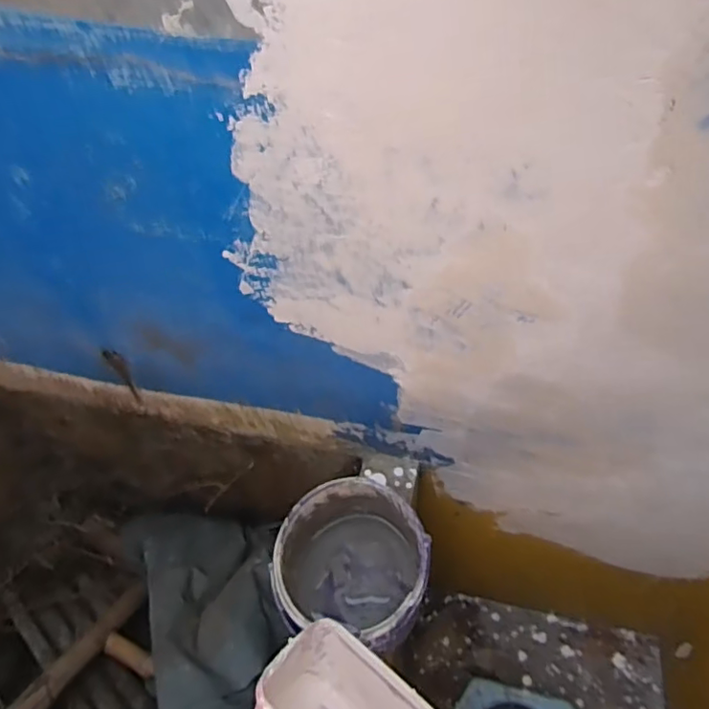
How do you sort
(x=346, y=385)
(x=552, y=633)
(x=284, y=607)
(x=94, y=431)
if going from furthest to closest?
1. (x=552, y=633)
2. (x=94, y=431)
3. (x=346, y=385)
4. (x=284, y=607)

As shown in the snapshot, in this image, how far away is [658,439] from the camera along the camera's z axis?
74.4 cm

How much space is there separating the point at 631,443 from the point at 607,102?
0.52 metres

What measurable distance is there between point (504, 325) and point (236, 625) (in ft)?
2.79

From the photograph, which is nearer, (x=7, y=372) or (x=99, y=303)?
(x=99, y=303)

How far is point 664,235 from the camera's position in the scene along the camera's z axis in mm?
469

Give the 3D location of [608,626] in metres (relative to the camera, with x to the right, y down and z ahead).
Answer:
(0.645, 0.671, 1.472)

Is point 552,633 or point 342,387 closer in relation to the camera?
point 342,387

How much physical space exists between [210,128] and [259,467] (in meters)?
0.79

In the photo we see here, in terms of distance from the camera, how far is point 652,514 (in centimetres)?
92.2

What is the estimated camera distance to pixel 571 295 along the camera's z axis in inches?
21.94

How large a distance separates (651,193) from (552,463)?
50.0cm

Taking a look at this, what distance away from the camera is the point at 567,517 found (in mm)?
973

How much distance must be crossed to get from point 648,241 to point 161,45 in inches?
17.83

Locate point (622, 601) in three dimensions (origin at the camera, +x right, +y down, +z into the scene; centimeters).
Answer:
(68.5, 61.3, 147.2)

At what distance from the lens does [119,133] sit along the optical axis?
54.5 cm

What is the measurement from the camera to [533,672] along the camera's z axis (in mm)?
1446

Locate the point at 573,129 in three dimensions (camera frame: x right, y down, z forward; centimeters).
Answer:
(17.1, -17.6, 40.7)

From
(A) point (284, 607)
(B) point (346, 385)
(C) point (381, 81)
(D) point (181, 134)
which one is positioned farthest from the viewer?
(B) point (346, 385)

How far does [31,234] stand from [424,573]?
25.25 inches

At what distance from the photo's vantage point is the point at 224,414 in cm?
101.8

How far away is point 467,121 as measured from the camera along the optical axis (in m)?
0.43

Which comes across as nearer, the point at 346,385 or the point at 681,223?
the point at 681,223
